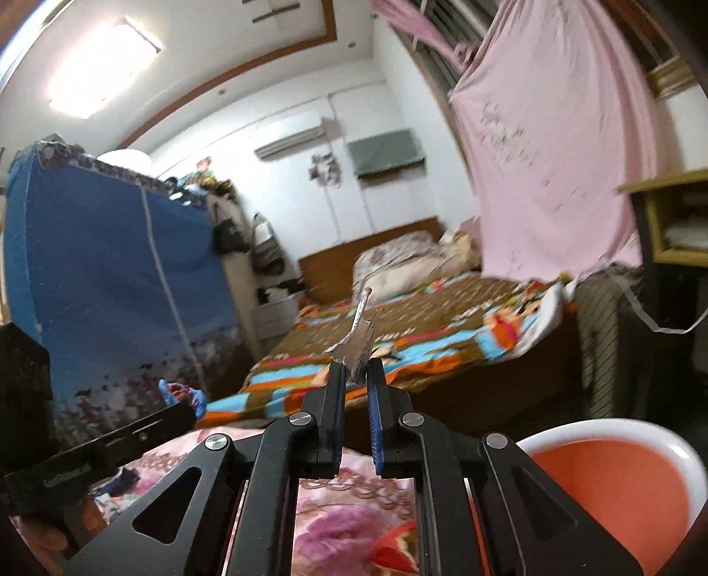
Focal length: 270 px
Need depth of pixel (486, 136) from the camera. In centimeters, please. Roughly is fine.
Roughly 123cm from the viewpoint.
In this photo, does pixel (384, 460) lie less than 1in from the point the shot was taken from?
no
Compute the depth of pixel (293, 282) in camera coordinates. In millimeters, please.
That's 2571mm.
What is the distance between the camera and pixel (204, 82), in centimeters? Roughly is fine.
Somewhere near 207cm.
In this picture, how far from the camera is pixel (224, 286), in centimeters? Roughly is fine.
Estimated at 189cm.
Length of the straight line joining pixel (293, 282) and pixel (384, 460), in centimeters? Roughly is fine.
Approximately 257cm.
